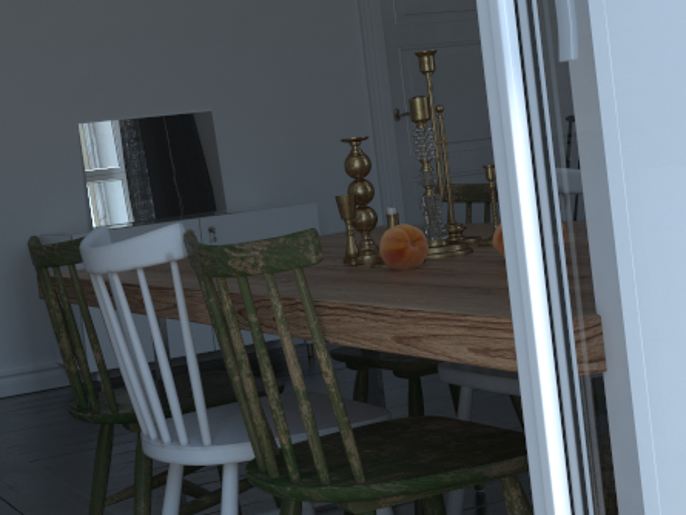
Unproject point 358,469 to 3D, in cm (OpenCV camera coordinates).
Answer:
(2, 31, 200)

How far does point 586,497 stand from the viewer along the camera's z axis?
572 inches

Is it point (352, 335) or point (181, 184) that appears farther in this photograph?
point (181, 184)

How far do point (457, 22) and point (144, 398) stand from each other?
533cm

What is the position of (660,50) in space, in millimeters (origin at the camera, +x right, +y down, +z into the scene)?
(3603, -2363, 15555)

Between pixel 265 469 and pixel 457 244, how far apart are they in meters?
0.65

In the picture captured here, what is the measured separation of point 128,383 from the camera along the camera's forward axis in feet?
8.39

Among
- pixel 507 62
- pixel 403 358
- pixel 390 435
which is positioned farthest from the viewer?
pixel 403 358

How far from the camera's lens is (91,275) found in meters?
2.53

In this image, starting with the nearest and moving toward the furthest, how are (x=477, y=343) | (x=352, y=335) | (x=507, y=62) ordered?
(x=507, y=62) → (x=477, y=343) → (x=352, y=335)

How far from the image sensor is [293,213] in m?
6.39

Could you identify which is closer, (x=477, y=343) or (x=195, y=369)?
(x=477, y=343)

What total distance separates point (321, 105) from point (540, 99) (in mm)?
8388

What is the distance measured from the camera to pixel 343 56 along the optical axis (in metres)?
7.12

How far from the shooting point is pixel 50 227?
21.1ft

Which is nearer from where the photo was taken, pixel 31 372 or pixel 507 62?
pixel 507 62

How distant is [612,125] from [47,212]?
33.2 ft

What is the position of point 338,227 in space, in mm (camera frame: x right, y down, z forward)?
(-27, -159, 7123)

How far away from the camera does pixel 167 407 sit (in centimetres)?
285

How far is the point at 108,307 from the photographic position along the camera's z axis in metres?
2.48

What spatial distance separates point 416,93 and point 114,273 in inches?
202

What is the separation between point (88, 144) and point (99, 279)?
413 centimetres

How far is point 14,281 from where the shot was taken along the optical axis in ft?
20.8
